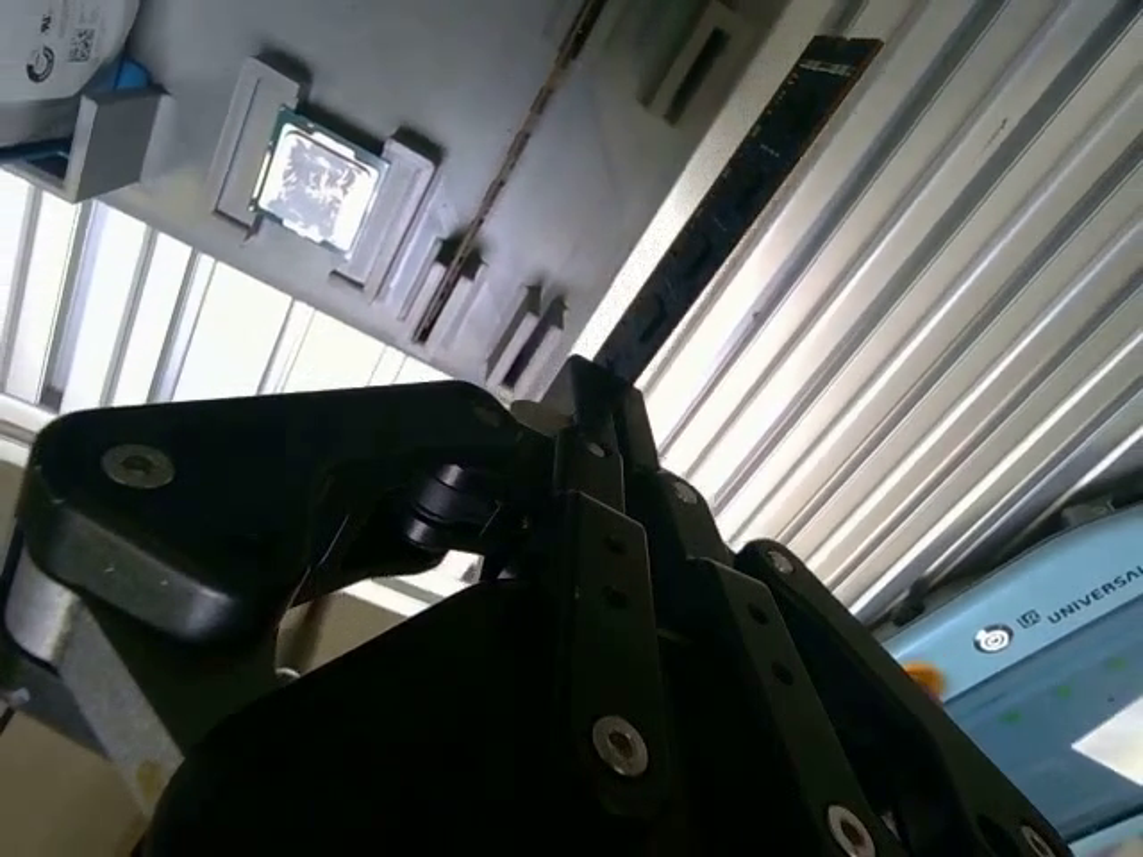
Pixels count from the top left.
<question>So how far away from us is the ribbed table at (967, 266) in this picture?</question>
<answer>~27 centimetres.</answer>
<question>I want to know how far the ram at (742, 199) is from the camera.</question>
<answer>~14 centimetres.</answer>
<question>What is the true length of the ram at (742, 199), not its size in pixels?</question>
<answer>~8 centimetres.</answer>
